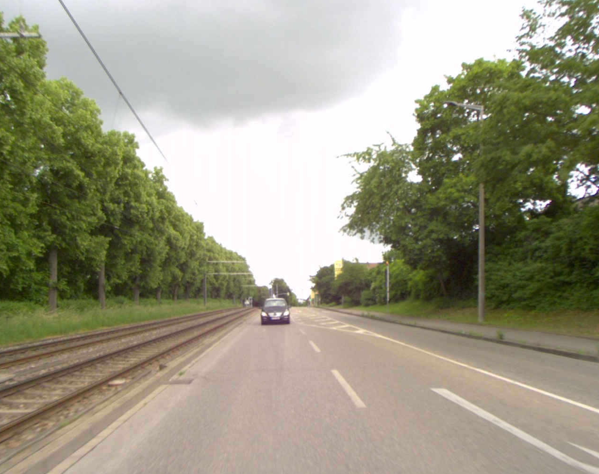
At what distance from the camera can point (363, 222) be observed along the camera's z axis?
32.3m

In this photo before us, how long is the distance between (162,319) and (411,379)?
29287mm

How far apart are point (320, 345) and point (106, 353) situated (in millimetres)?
7187

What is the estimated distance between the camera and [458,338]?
1698 cm

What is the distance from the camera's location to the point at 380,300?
47.3 metres

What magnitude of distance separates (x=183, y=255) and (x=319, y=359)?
41.2 meters

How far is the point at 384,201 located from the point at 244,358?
19.6 metres

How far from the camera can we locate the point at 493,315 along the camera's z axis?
22.9 m

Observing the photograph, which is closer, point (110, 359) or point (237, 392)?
point (237, 392)

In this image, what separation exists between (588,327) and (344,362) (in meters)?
10.7

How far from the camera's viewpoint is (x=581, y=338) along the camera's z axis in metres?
14.4

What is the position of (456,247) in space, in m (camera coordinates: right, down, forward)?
(9.36, 0.78, 26.63)

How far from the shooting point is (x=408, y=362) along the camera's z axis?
1040 cm

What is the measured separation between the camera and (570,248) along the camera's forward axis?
19.9 metres

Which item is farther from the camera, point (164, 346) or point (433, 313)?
point (433, 313)

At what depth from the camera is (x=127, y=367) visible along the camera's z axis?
11.1 m

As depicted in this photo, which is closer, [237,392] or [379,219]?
[237,392]

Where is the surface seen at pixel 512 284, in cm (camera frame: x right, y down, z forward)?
(1083, 251, 2252)

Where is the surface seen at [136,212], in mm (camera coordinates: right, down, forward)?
(-12342, -1736, 32283)

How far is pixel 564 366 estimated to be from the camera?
10.3m

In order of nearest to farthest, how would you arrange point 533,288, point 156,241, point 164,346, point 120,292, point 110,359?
point 110,359
point 164,346
point 533,288
point 156,241
point 120,292

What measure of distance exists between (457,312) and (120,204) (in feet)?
83.4

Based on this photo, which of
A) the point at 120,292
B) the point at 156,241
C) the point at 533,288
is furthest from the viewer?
the point at 120,292
